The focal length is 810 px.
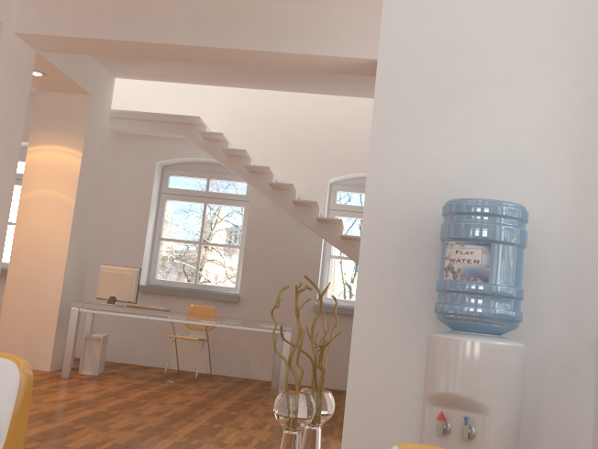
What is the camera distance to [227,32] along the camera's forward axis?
263 inches

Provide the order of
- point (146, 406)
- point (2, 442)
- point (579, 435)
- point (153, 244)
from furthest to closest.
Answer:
point (153, 244) > point (146, 406) > point (579, 435) > point (2, 442)

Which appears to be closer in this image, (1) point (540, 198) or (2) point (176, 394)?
(1) point (540, 198)

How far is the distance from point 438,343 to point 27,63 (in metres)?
5.14

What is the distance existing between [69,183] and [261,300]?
2.95 meters

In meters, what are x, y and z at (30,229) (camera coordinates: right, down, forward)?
(-2.90, 0.05, 8.73)

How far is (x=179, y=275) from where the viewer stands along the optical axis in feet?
41.4

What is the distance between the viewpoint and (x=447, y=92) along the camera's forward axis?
4.00 meters

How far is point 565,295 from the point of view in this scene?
152 inches

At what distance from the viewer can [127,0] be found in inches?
267

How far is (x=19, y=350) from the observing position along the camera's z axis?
28.2 ft

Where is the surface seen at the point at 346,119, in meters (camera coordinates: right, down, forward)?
(0.61, -1.36, 10.55)

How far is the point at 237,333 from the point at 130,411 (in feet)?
13.0

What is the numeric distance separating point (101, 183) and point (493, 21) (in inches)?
300

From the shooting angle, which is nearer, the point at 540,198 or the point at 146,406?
the point at 540,198

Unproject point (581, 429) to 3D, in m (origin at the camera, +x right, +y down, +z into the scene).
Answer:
(1.28, 0.92, 3.79)

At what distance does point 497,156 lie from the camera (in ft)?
13.0

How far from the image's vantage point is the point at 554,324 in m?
3.85

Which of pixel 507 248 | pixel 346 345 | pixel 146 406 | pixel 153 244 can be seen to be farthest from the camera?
pixel 153 244

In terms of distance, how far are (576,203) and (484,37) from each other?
92 cm

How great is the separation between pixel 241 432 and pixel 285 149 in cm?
515

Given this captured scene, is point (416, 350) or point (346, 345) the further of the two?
point (346, 345)

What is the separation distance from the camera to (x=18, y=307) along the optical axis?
8653mm
